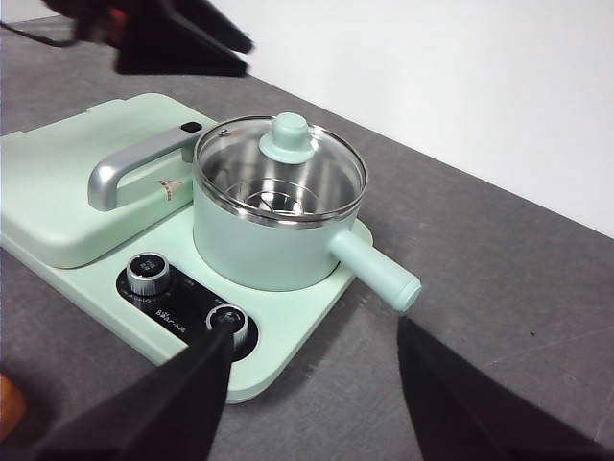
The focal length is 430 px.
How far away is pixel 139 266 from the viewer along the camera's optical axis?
1.171 feet

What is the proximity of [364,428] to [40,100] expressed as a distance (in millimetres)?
642

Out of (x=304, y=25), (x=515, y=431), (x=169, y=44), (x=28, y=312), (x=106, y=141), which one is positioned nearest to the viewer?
(x=515, y=431)

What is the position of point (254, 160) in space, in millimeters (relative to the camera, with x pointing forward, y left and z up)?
(426, 59, 68)

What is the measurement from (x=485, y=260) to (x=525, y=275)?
5.2 cm

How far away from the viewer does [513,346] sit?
1.555 feet

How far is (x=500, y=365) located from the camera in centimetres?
45.1

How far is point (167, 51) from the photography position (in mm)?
311

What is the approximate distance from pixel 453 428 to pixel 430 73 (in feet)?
2.316

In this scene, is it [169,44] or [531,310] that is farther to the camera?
[531,310]

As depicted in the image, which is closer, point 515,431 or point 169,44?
point 515,431

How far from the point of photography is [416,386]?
0.103 metres

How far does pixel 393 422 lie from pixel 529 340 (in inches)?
7.98

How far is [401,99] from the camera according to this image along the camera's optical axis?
749 mm

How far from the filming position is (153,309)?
351mm

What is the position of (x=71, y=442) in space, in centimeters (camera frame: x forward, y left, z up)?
(6.8, 3.8, -3.3)

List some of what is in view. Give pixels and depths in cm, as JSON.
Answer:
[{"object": "straight handle", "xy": [374, 270], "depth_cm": 35.5}]

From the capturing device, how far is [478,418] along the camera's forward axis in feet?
0.243
